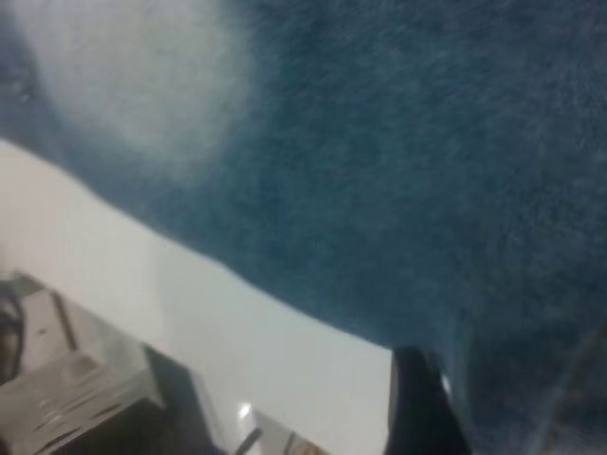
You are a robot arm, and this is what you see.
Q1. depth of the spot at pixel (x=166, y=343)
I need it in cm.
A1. Approximately 26.3 cm.

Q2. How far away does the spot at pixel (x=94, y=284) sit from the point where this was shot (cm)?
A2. Approximately 29.4 cm.

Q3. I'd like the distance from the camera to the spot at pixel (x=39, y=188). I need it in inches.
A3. Approximately 11.5 in.

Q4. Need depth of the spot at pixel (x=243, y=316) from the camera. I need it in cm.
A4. Approximately 20.8 cm.

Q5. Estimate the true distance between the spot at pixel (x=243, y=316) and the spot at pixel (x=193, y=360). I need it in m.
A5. Approximately 0.055 m.

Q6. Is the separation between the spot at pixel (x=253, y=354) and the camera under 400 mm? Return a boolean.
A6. True

